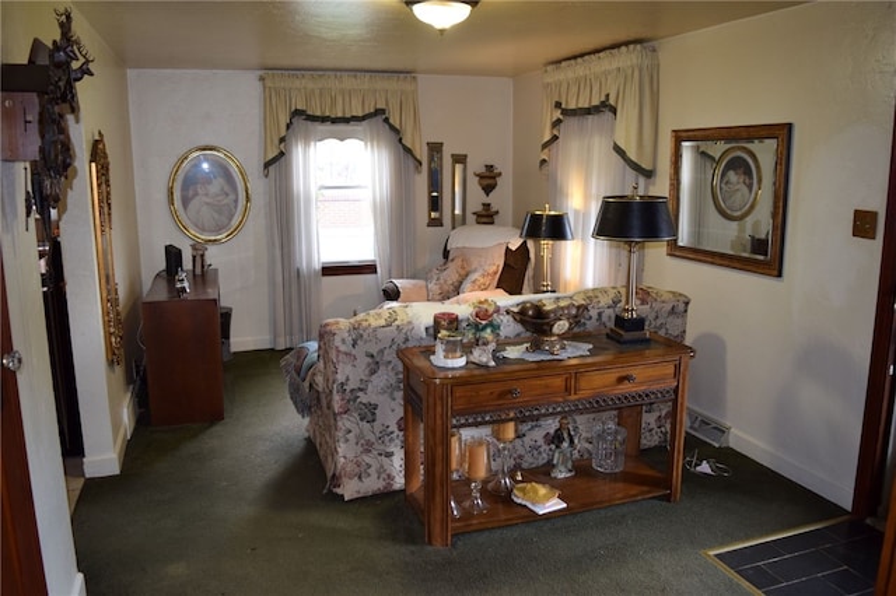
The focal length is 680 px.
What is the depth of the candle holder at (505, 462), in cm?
325.4
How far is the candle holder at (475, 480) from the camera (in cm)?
314.5
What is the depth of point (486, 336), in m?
2.92
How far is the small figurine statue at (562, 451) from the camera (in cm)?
339.1
